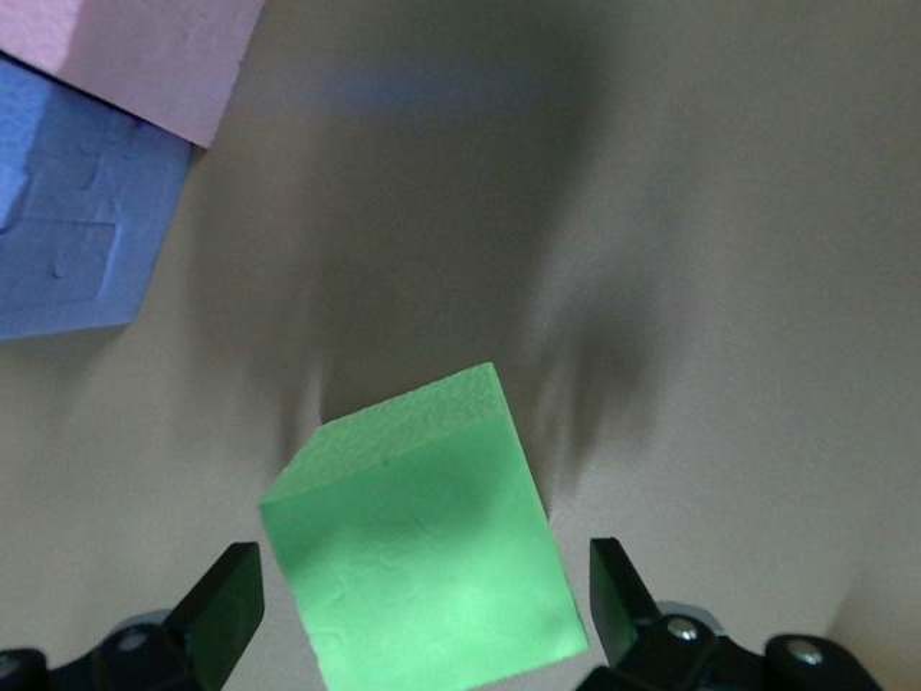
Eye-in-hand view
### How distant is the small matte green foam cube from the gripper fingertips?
4.9 cm

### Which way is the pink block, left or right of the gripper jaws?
left

